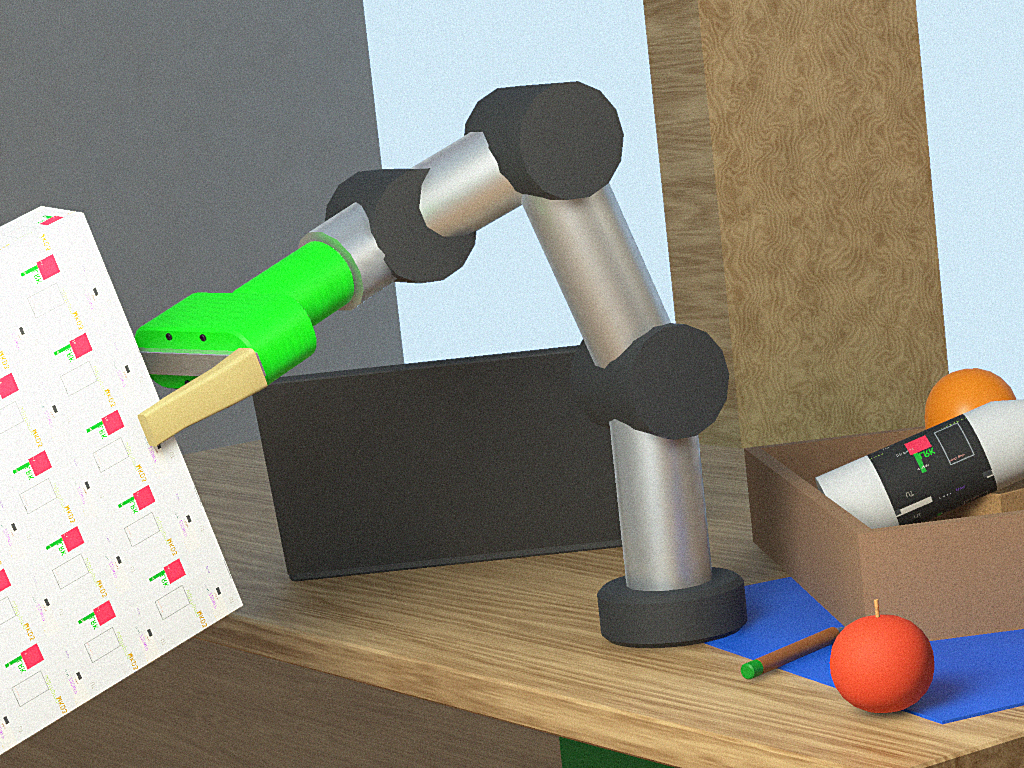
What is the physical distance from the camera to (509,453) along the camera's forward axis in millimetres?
2102

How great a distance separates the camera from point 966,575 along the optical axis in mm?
1724

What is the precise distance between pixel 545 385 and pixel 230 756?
297.3cm

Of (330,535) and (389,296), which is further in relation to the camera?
(389,296)

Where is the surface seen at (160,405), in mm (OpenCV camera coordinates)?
(-209, 13, 1604)

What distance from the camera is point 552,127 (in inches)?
67.75

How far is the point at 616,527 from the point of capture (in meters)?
2.155

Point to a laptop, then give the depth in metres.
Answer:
[435, 465], 2.105 metres

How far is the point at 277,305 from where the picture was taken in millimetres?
1673

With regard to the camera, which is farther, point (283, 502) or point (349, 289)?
point (283, 502)

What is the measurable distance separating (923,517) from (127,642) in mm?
607

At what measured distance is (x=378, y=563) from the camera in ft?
7.105

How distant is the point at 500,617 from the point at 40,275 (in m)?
0.525

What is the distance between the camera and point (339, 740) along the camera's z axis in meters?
4.936

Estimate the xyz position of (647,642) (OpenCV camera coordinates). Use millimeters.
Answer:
(90, 172, 1788)

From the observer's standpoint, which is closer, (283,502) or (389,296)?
(283,502)

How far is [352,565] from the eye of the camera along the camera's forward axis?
2165mm

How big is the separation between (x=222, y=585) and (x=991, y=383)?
655 millimetres
